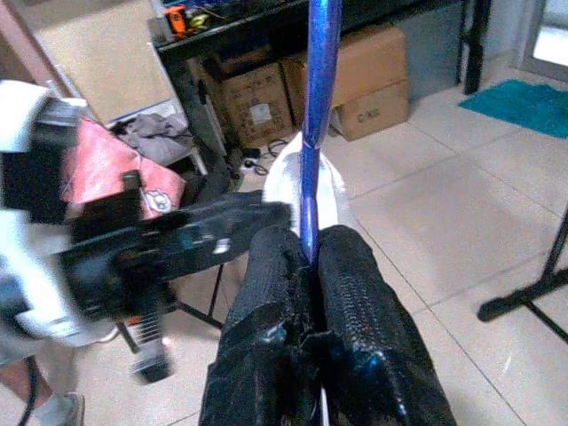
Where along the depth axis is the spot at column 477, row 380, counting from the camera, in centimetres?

82.9 centimetres

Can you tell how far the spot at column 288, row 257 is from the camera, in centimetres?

7.8 centimetres

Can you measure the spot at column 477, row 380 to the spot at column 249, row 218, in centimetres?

89.3 centimetres

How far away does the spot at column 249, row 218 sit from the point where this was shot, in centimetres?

17.3 centimetres

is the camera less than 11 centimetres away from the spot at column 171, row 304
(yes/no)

No

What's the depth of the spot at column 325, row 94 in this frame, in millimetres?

80 millimetres

